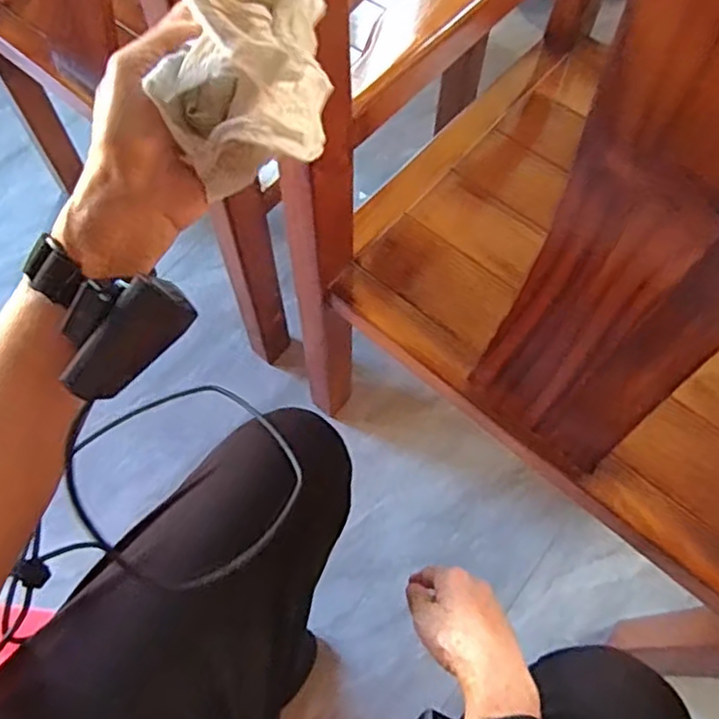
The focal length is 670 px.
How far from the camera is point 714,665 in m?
0.688

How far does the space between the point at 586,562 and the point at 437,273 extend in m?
0.522

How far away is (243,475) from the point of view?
1.749 feet

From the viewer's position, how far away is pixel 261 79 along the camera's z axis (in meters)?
0.313

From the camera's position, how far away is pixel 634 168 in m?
0.372

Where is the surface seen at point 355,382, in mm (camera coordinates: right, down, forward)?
(-8, 35, 1105)

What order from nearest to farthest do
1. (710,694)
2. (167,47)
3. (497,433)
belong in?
(167,47), (497,433), (710,694)

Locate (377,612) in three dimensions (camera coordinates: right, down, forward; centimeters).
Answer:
(2.3, 35.5, 97.2)

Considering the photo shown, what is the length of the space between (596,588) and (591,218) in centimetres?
70.2

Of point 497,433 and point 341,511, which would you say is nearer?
point 341,511

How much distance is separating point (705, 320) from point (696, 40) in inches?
8.28

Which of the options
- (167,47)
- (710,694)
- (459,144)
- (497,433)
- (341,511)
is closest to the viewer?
(167,47)

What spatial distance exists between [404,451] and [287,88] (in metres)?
0.798

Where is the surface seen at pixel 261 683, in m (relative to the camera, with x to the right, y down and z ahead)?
(-0.074, 0.237, 0.505)

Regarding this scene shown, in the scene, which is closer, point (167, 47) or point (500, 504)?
point (167, 47)

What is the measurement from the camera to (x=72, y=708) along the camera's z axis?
46.0 centimetres

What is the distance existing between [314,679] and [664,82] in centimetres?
86.1

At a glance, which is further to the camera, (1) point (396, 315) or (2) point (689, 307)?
(1) point (396, 315)

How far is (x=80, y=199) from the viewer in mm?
330

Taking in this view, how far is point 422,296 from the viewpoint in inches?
28.88

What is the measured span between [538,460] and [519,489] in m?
0.389

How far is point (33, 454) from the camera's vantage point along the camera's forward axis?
35.9 cm

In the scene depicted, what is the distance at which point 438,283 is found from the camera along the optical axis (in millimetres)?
737
